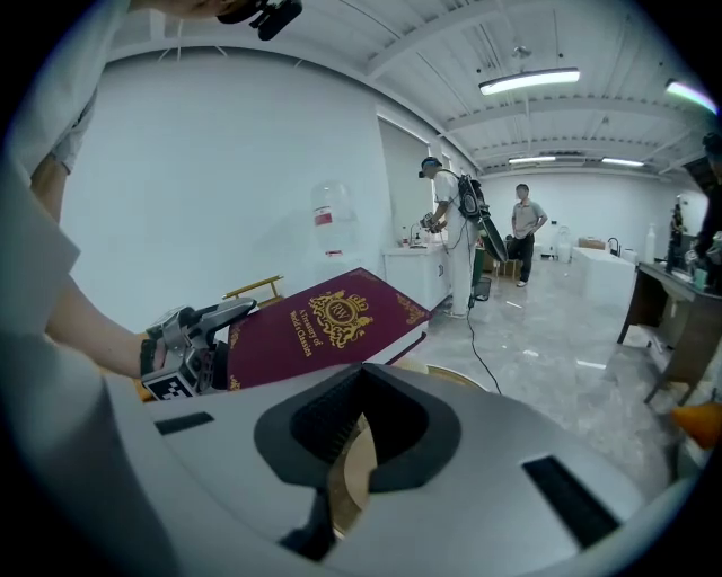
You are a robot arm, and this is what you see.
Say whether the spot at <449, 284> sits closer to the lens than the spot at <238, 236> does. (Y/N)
N
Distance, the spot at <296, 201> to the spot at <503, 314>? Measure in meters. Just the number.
2.41
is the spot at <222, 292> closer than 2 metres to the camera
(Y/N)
Y
